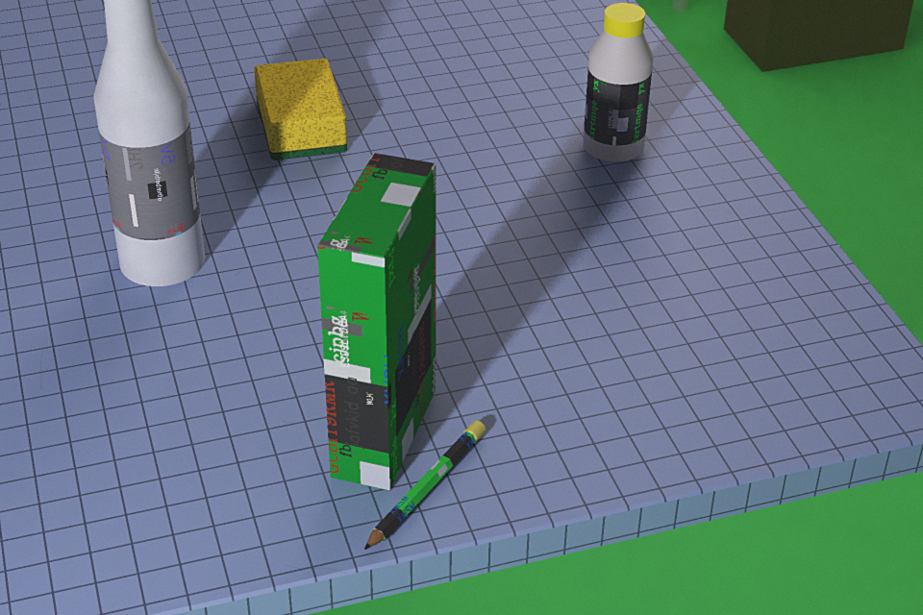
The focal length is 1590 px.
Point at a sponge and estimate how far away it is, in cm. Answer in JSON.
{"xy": [300, 109], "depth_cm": 122.5}
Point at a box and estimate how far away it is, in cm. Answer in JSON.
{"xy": [379, 318], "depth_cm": 87.0}
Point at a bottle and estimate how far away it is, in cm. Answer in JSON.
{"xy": [618, 86], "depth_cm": 119.1}
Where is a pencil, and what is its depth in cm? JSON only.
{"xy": [426, 483], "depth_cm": 94.6}
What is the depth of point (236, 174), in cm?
121.4
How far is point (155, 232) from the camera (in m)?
1.076
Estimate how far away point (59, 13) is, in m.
1.405
